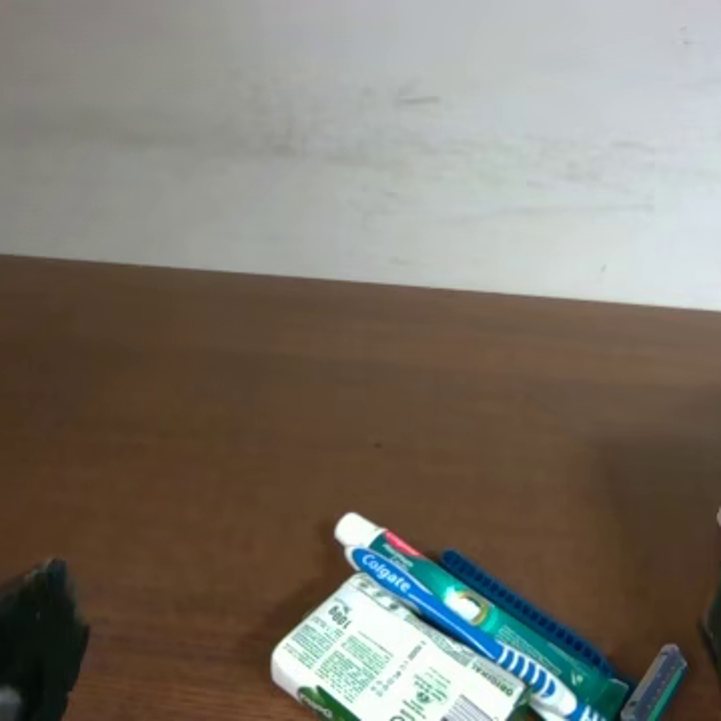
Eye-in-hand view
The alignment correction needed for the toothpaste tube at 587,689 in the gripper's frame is 75 millimetres to the right and 158 millimetres down.
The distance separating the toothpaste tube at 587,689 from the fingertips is 203 millimetres.
